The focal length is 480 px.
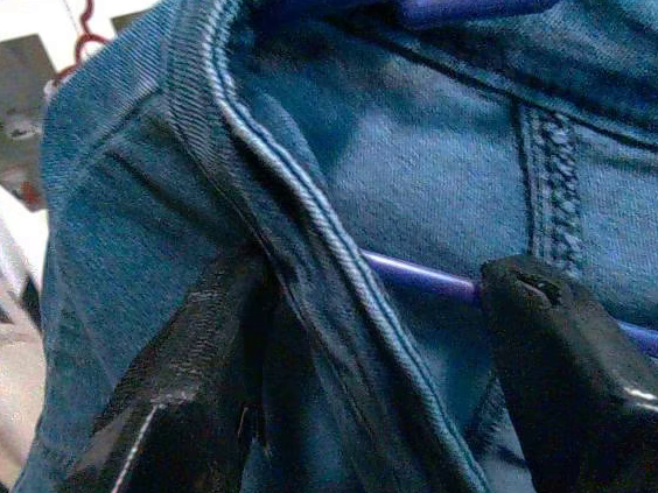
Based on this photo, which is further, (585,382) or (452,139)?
(452,139)

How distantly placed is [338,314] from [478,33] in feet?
0.227

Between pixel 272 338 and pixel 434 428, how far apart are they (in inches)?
1.43

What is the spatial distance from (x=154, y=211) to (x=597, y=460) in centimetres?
9.2

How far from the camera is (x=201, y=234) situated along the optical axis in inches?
4.06

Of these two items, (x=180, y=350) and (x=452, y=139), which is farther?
(x=452, y=139)

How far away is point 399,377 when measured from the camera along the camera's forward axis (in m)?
0.082

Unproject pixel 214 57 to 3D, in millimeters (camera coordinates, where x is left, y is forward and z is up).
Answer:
(18, 75, 30)

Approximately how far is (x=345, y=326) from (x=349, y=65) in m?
0.058

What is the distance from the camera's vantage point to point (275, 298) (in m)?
0.095

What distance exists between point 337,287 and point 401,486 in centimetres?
4.0

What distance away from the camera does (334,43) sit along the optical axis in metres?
0.100

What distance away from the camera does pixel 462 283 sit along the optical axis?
0.104 meters

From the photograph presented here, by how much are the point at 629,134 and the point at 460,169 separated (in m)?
0.046

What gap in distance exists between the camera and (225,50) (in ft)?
0.254

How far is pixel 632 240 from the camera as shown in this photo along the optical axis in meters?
0.114

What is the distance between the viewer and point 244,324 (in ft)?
0.240

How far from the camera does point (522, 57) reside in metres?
0.105

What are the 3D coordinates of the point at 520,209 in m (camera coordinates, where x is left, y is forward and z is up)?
(-0.046, 0.112, 0.009)

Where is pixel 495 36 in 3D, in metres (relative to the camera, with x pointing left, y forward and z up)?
(-0.037, 0.103, 0.047)
